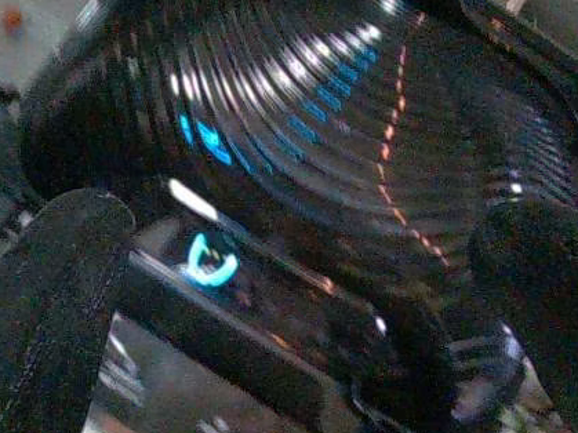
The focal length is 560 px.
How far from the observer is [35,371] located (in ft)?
0.212

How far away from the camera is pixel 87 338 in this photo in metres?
0.081

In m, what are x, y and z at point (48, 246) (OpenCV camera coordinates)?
(-0.033, 0.004, 0.075)

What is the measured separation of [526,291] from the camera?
89mm

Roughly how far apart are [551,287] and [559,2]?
3.035 feet

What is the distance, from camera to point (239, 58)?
1.691 ft

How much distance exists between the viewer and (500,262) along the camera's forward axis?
0.325ft

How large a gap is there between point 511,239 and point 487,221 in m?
0.011

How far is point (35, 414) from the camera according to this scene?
6.6cm

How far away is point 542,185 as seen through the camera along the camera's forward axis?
0.552 meters

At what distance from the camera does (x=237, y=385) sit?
15.91 inches

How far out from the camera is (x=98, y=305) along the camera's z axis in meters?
0.085

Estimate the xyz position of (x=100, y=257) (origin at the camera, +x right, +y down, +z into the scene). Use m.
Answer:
(-0.028, 0.006, 0.083)

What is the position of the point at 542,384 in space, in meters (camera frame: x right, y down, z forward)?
(0.040, 0.026, 0.092)
